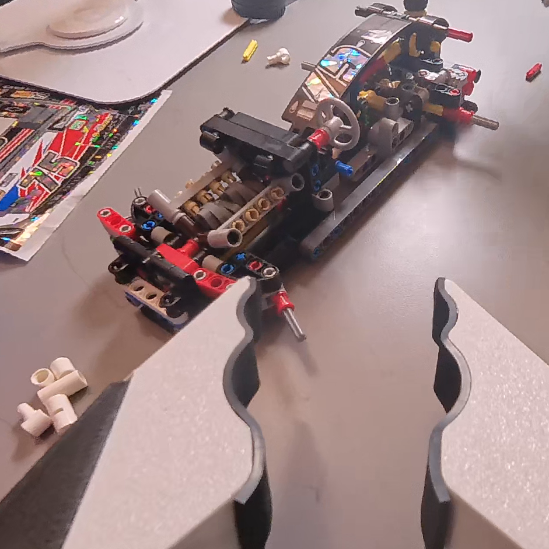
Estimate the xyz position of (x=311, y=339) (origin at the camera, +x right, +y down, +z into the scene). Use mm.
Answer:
(17, 29, 199)

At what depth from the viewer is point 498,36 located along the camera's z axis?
34.2 centimetres

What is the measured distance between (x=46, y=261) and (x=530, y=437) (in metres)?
0.246

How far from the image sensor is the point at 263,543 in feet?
0.465

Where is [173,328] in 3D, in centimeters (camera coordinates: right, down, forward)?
(-4.1, 2.5, 21.0)

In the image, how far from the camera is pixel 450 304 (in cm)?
11.3

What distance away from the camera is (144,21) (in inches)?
16.87

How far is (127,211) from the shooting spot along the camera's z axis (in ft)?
0.907

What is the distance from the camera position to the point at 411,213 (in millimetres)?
238

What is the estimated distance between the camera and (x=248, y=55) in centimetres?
36.8

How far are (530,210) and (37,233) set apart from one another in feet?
0.834

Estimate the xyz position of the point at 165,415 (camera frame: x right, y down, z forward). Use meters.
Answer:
(-0.019, 0.026, 0.086)

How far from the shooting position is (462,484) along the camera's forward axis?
2.58 inches

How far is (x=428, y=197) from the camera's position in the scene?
24.4cm
